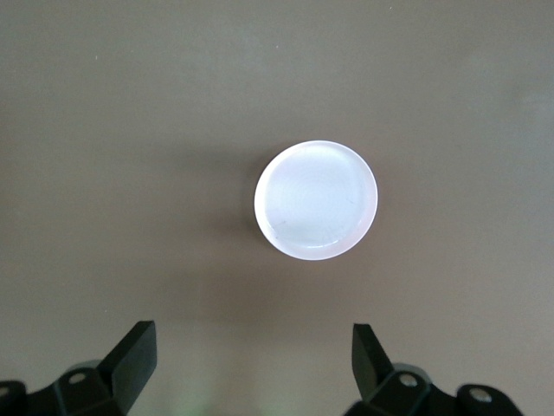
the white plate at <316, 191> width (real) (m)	0.18
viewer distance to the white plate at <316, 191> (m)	0.51
